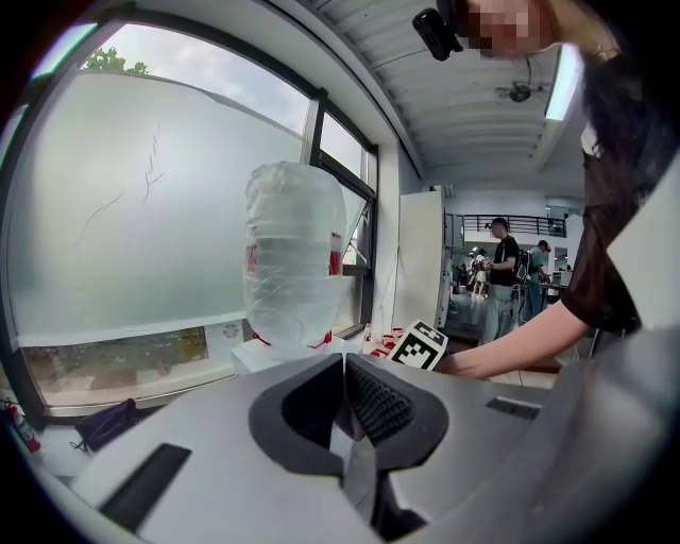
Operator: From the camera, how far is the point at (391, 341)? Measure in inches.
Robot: Maybe 48.0 in.
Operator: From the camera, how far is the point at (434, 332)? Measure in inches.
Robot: Maybe 9.7 in.
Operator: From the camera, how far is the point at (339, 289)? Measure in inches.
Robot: Maybe 16.6 in.
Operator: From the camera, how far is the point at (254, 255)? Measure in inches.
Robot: Maybe 12.5 in.
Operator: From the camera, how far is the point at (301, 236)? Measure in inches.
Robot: Maybe 12.4 in.
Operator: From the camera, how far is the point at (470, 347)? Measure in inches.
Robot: Maybe 68.1 in.
